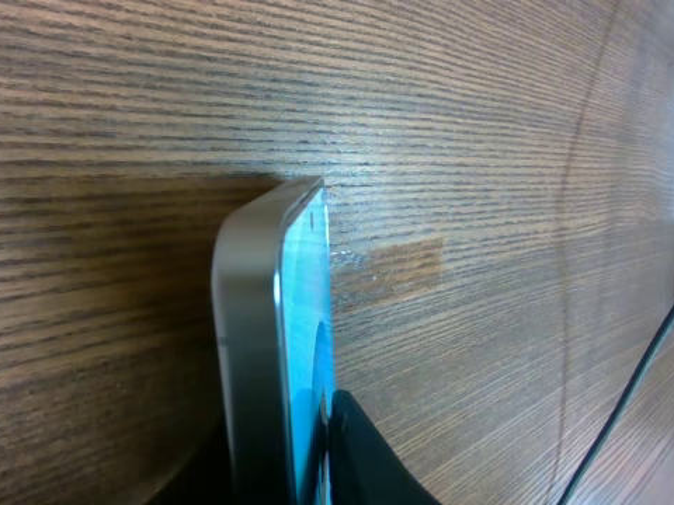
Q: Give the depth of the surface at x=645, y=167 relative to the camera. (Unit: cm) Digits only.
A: 30.6
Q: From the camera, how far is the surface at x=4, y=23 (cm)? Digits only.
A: 6.9
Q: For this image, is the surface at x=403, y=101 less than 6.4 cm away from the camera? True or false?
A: False.
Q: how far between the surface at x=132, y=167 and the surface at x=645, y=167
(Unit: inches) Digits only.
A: 12.8
